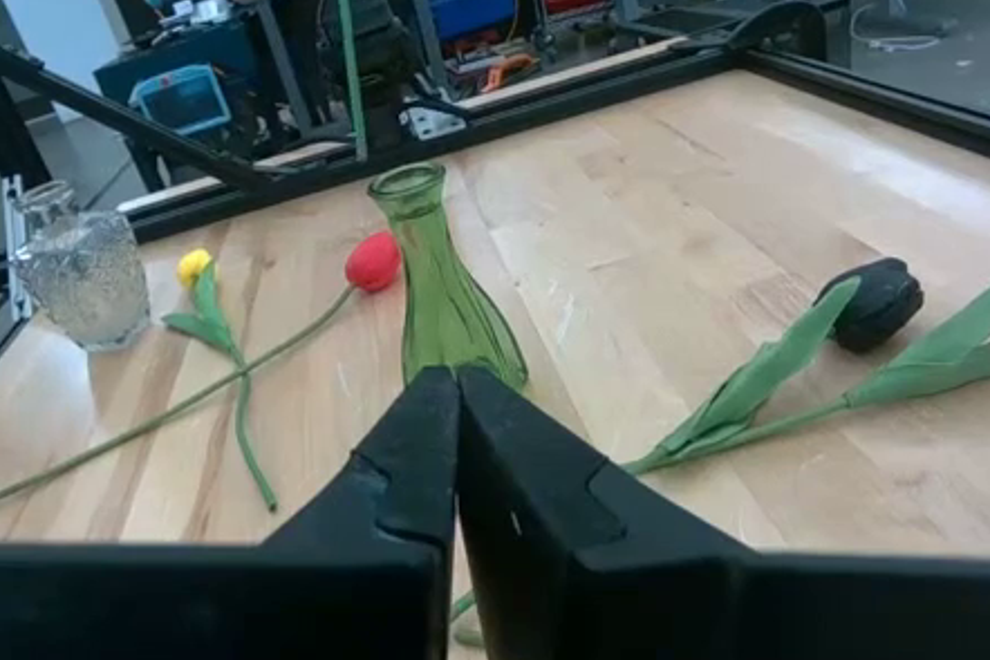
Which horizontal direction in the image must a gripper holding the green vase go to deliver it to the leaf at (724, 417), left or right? Right
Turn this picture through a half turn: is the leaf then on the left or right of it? Left
